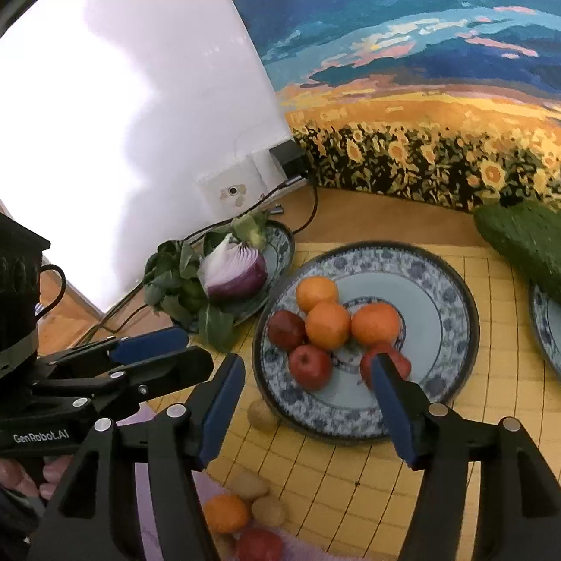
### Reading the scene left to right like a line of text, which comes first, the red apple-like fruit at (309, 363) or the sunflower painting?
the red apple-like fruit

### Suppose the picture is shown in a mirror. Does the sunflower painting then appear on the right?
no

